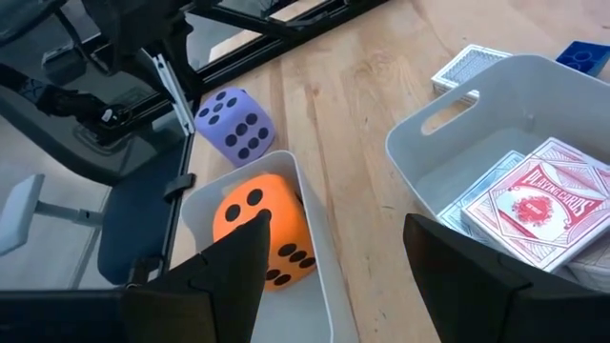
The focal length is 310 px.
Aligning the claw with the pale grey plastic tray seen at column 543, row 101 in the gripper frame takes 18.2 centimeters right and 2.4 centimeters up.
The horizontal offset in the image from the tool tip to the pink card seen at column 540, row 212 is 15.0 centimeters right.
In the left-right direction, the orange die seen at column 265, row 193 is displaced from the claw by 4.7 centimeters left.
